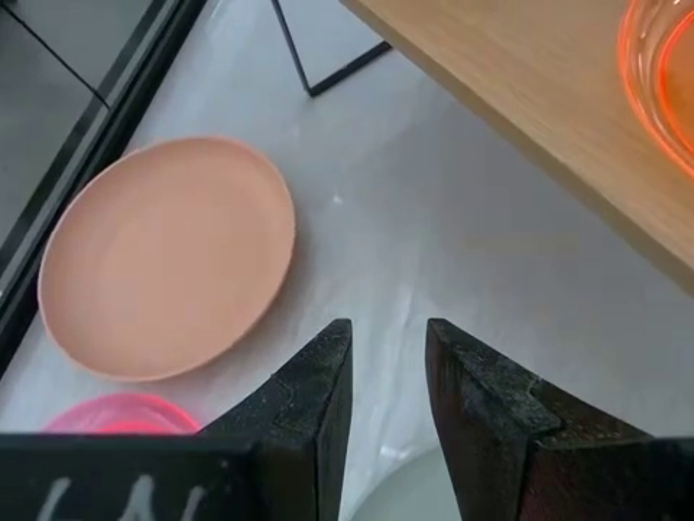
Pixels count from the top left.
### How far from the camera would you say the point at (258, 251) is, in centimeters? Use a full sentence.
The distance between the lens and the point at (258, 251) is 34.5 cm.

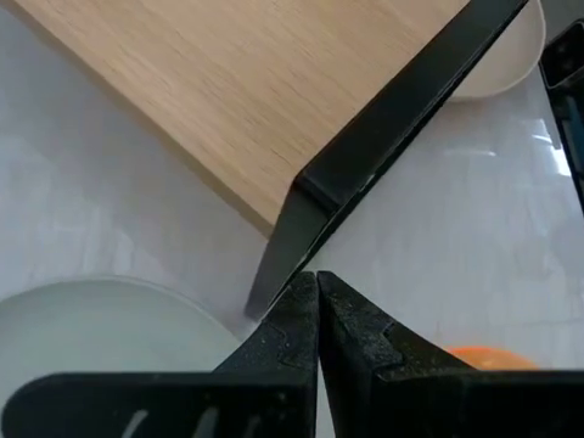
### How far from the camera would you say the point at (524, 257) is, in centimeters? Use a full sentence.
The distance between the lens and the point at (524, 257) is 30.2 cm.

